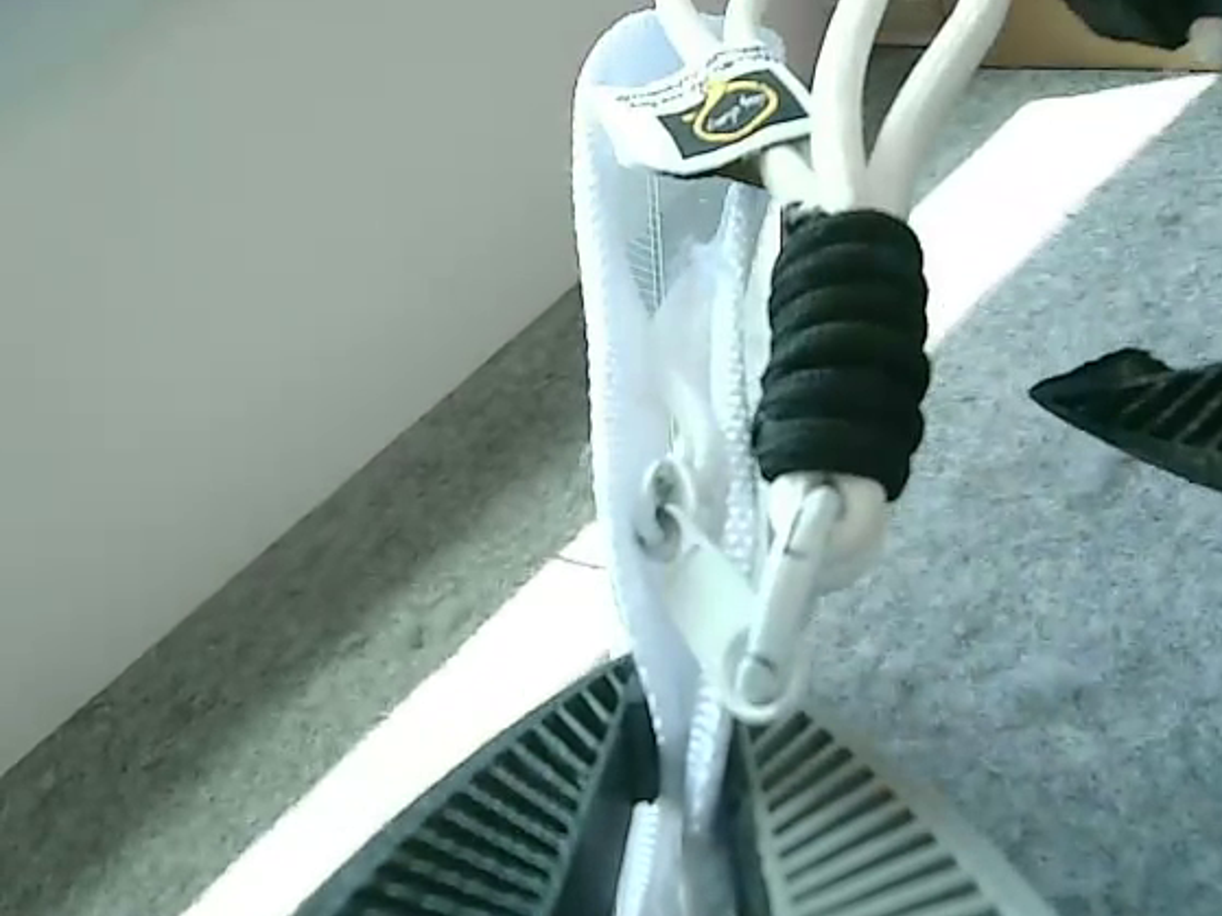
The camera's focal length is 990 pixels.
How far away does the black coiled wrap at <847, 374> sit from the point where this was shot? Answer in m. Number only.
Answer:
0.098
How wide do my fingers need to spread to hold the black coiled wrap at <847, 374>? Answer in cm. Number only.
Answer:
1.6
